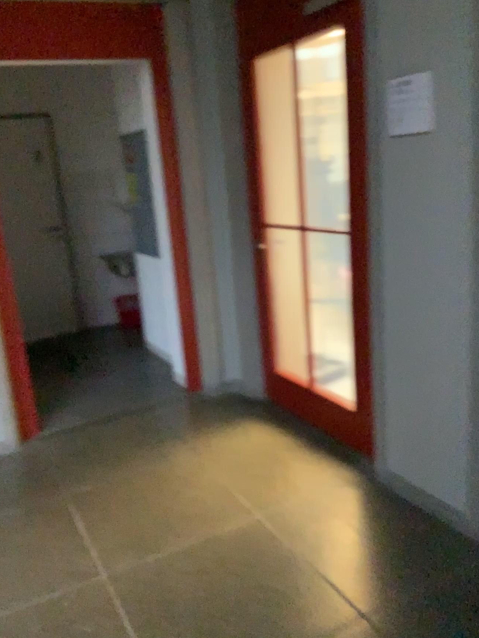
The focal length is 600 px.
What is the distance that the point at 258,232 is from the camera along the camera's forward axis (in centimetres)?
351

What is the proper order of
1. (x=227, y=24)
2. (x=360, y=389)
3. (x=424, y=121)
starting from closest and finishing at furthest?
(x=424, y=121) < (x=360, y=389) < (x=227, y=24)

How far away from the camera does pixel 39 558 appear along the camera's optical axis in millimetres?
2368

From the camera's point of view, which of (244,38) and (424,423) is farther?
(244,38)

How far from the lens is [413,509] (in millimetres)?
2523

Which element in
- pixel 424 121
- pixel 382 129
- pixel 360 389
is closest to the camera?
pixel 424 121

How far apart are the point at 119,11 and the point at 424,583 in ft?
10.5

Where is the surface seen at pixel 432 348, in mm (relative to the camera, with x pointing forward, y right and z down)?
(2316, 745, 114)

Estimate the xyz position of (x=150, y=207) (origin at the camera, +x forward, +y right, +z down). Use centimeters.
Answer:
(427, -64, -80)

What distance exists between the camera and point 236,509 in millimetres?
2592

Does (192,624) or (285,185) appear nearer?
(192,624)

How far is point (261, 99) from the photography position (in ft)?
10.9

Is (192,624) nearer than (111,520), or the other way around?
(192,624)

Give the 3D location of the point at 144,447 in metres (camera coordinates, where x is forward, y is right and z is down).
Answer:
(3.23, -0.51, 0.70)

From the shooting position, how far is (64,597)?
2.14 meters

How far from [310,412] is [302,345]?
1.96ft

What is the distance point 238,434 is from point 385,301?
1234 mm

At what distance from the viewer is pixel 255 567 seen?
87.2 inches

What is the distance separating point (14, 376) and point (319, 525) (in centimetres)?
189

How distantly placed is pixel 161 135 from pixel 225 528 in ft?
7.62

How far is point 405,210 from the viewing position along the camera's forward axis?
2.32 meters

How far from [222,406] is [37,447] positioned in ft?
3.66

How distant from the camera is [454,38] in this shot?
1.96 metres
